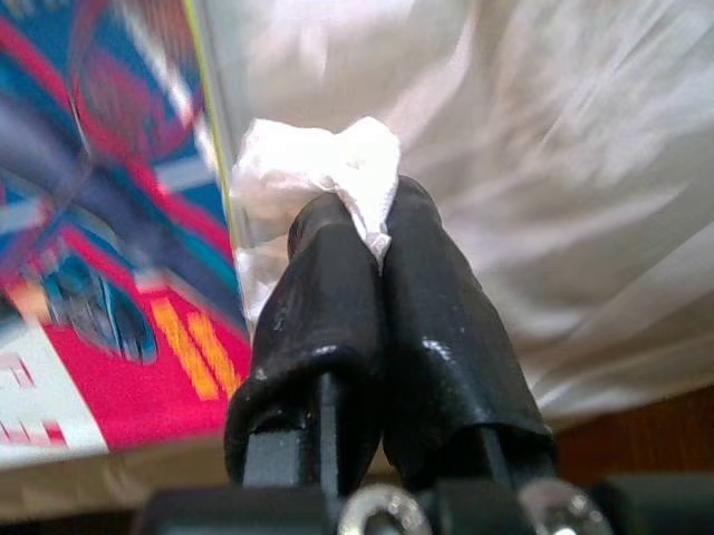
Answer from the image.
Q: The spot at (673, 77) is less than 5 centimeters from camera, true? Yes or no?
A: no
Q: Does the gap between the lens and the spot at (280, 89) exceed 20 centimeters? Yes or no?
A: no
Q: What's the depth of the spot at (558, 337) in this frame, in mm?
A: I'd say 150 millimeters.
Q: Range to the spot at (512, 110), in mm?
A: 121 millimeters.
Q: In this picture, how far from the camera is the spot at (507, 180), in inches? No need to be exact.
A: Estimated at 5 inches.
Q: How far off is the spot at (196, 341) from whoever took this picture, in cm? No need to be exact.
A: I'd say 14 centimeters.
